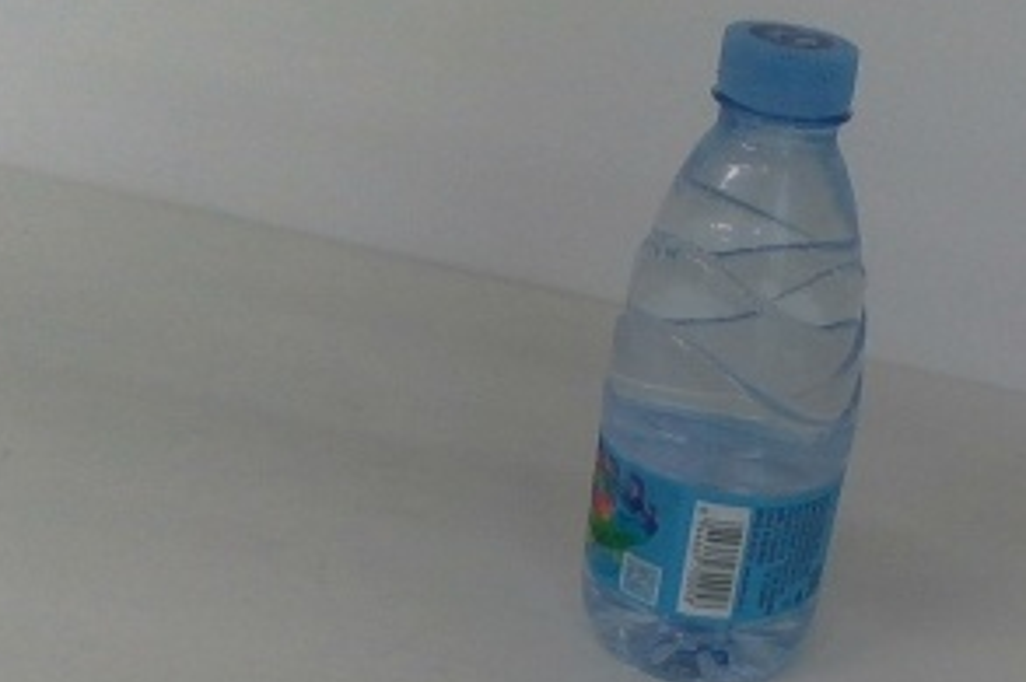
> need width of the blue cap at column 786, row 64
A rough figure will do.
about 3 centimeters
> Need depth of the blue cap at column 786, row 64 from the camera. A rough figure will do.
about 35 centimeters
